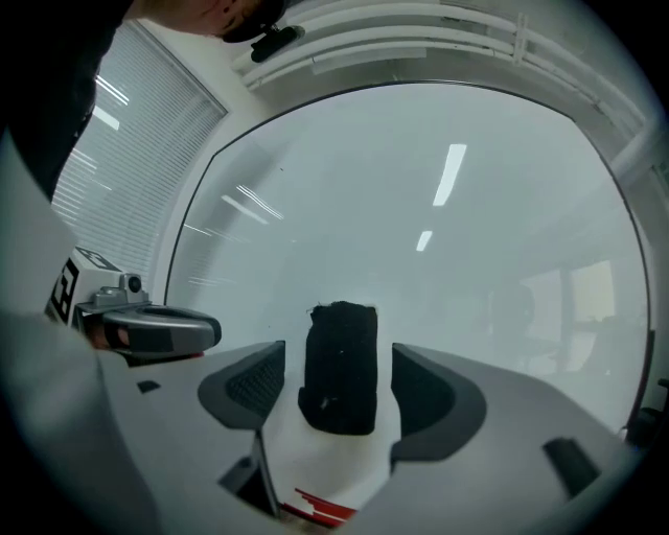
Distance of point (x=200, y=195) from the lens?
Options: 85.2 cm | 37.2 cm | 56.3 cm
37.2 cm
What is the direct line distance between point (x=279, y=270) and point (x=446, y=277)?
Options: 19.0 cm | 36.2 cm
19.0 cm
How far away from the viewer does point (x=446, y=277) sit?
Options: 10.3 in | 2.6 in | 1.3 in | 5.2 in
5.2 in
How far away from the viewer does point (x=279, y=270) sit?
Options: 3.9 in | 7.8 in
7.8 in
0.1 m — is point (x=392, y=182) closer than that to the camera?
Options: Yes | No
No
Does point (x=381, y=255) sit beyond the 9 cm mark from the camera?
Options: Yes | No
Yes
